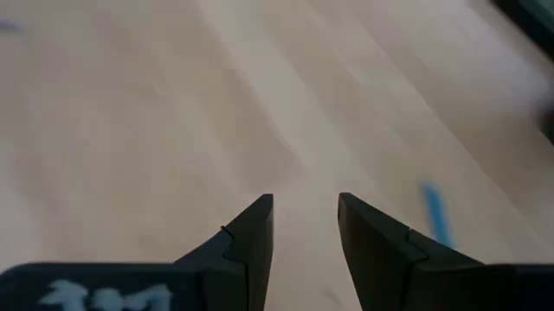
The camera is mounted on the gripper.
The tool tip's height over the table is twelve centimetres.
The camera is twenty-two centimetres above the table.
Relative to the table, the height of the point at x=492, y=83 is zero centimetres.
